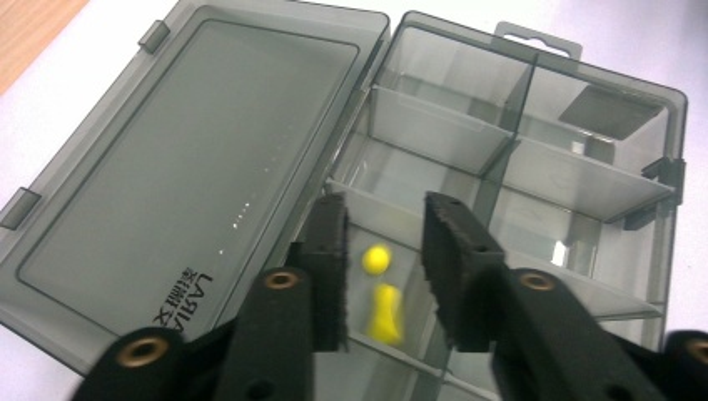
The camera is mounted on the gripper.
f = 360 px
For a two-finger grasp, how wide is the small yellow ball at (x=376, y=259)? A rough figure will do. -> About 1 cm.
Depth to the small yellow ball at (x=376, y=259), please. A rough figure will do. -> About 15 cm.
